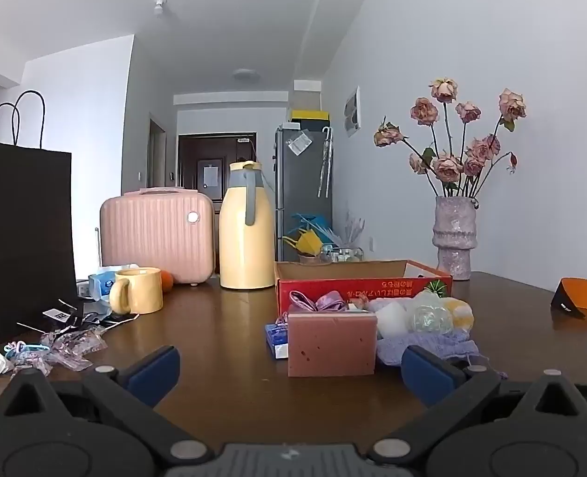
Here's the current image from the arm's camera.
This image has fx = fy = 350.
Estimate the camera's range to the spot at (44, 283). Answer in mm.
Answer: 514
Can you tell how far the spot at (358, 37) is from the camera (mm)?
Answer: 2397
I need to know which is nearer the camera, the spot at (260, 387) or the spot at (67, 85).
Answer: spot at (260, 387)
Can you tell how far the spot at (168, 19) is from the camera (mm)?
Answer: 2514
